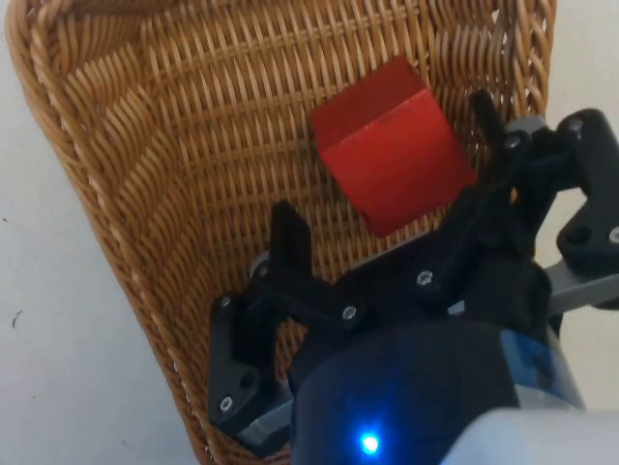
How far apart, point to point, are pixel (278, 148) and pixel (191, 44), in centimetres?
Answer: roughly 6.1 centimetres
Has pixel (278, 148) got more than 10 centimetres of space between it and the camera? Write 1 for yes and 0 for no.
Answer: 1
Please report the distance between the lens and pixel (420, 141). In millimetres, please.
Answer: roughly 222 millimetres
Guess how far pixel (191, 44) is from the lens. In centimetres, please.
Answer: roughly 25.9 centimetres
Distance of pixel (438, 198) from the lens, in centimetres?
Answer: roughly 23.6 centimetres
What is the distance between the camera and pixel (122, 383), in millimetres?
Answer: roughly 392 millimetres
